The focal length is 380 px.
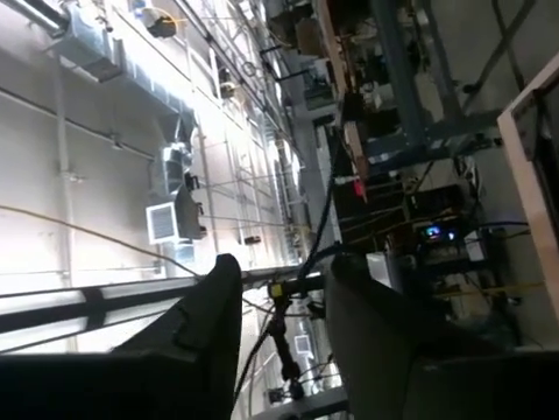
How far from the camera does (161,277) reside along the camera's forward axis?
3.533 m

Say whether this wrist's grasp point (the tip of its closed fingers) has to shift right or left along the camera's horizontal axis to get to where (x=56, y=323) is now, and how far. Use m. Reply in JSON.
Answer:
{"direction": "left", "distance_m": 0.945}

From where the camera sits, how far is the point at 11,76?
2510mm

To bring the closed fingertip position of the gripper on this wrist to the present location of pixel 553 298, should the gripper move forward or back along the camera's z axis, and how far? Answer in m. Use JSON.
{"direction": "forward", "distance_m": 0.392}

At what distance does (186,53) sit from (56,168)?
2.736 meters

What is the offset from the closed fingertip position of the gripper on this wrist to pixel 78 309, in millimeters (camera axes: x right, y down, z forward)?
(-916, 435, 1524)

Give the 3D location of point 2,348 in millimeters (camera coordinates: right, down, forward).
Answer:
(-1010, 505, 1280)

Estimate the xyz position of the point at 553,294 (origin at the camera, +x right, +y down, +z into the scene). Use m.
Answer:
(0.344, 0.106, 0.499)

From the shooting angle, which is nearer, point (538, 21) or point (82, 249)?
point (538, 21)

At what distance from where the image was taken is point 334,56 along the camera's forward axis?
2.104 metres

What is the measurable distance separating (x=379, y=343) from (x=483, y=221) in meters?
3.676

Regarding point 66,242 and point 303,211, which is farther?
point 303,211

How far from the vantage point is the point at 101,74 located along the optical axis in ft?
10.449

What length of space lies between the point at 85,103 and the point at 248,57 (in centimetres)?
300.4

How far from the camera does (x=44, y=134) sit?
8.809ft

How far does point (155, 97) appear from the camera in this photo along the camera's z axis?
3.861 m

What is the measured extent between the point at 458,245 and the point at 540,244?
126.27 inches

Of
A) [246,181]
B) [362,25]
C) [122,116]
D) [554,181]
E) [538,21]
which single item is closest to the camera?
[554,181]

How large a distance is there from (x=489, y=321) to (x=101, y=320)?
294.9 centimetres

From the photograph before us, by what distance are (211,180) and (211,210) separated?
1.474 feet

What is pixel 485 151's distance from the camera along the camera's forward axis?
2954 mm

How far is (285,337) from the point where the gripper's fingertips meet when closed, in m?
1.128

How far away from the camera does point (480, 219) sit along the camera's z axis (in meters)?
3.411

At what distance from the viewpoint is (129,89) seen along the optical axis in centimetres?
368.8

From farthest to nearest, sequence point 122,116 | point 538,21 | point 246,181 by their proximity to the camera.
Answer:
point 246,181
point 122,116
point 538,21

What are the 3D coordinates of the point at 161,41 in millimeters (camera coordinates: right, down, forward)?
(-1401, -1994, 4331)

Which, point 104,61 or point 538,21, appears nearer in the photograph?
point 538,21
